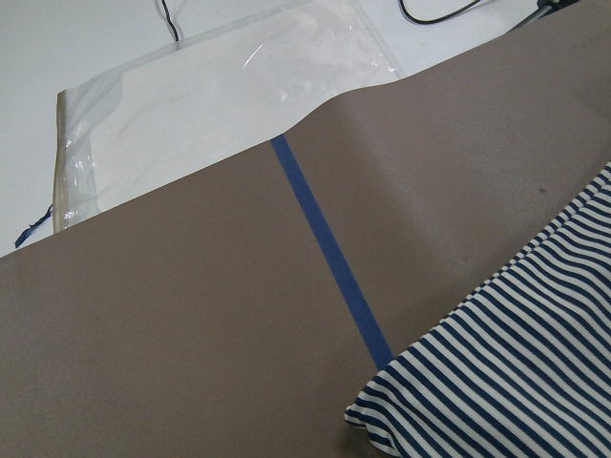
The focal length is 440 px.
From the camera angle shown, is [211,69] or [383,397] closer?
[383,397]

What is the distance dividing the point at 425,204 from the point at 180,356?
163 millimetres

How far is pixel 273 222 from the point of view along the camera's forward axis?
10.75 inches

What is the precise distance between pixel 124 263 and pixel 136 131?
24.6cm

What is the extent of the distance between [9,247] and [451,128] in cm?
42.7

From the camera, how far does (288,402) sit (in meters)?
0.223

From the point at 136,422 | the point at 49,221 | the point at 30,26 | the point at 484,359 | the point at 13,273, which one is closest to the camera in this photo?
the point at 484,359

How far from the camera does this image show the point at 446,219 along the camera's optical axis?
0.252 metres

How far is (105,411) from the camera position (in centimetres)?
23.9

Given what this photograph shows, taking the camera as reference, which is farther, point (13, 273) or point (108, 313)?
point (13, 273)

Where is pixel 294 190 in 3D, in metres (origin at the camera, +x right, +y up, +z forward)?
(-0.007, 0.026, 0.280)

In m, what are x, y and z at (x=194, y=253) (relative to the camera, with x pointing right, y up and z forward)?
(-0.069, -0.013, 0.274)

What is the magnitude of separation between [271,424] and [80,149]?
0.394 metres

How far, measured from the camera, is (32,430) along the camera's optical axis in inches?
9.51

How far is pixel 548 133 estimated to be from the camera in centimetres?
26.6

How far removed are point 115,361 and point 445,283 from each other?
7.42 inches

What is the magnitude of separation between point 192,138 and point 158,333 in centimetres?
25.8

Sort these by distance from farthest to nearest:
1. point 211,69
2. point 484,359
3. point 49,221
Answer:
point 211,69
point 49,221
point 484,359

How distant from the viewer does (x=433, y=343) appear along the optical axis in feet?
0.673

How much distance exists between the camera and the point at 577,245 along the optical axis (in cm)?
22.2

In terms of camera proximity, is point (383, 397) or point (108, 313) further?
point (108, 313)

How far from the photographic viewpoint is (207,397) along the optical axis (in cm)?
23.3

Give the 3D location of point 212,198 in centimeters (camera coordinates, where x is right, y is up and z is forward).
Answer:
(-6.1, 2.1, 29.0)
